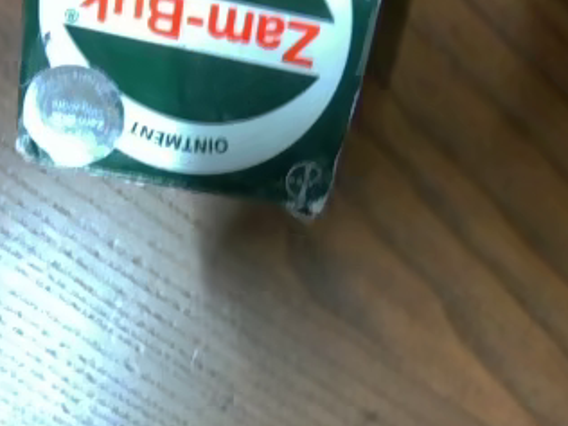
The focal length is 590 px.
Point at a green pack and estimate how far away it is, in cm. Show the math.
Position in the image: (195, 44)
Opposite edges: (23, 65), (360, 81)
Size in the image = sqrt((360 - 23)**2 + (81 - 65)**2) = 337 px
Actual size ~ 6.2 cm
Depth = focal length * actual size / size in the image = 590 * 6.2 / 337 = 10.9 cm
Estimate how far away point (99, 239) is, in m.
0.139
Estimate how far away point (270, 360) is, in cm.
15.0
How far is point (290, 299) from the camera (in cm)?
14.6
